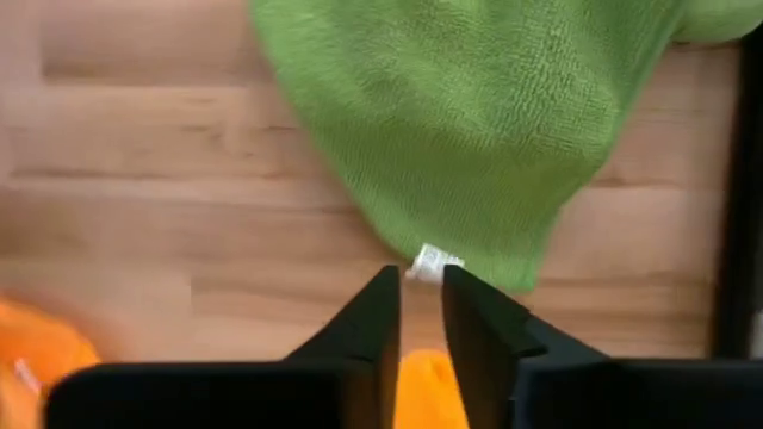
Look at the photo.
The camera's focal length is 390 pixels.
In this image, would the orange microfiber towel at 45,350 be right or left of the orange cloth at 427,405? Answer: left
Looking at the image, are the gripper's fingertips to the left or to the right of the green cloth at 461,97? Answer: left
Would going 4.8 inches forward take the gripper's fingertips beyond the orange microfiber towel at 45,350? Answer: yes
